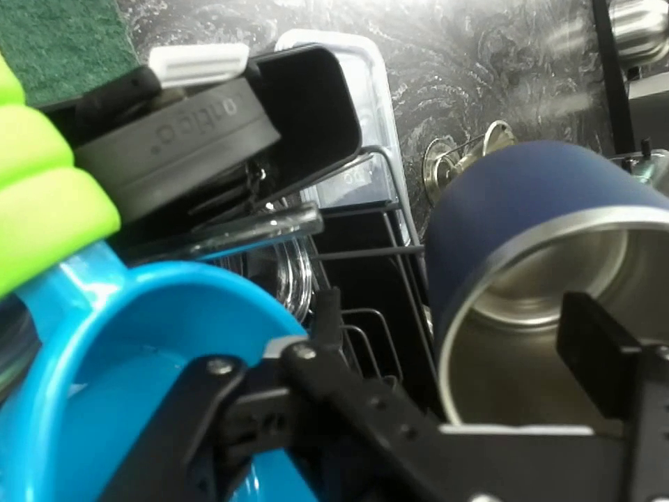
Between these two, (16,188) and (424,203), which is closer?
(16,188)

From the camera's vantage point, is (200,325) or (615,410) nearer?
(615,410)

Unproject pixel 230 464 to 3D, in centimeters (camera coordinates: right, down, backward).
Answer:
(-2.2, 4.5, -11.0)

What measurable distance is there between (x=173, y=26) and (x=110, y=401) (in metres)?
0.310

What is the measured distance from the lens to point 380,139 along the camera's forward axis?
1.803 ft

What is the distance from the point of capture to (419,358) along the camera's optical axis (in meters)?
0.347

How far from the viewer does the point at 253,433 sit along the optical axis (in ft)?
0.378

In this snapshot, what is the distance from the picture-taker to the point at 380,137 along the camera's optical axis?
1.803ft

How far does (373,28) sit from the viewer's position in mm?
566

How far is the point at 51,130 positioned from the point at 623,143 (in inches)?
56.61

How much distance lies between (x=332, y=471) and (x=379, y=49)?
54.0cm

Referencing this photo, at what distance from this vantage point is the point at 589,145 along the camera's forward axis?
3.739 feet

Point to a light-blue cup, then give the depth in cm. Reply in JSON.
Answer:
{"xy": [189, 306], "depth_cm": 17.2}

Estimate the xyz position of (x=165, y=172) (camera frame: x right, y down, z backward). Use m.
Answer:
(-0.046, -0.021, -0.142)

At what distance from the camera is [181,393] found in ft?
0.342

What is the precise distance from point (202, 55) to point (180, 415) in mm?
119

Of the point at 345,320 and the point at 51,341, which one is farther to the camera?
the point at 345,320

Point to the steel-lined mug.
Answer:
[509, 187]

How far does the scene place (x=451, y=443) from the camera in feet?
0.261
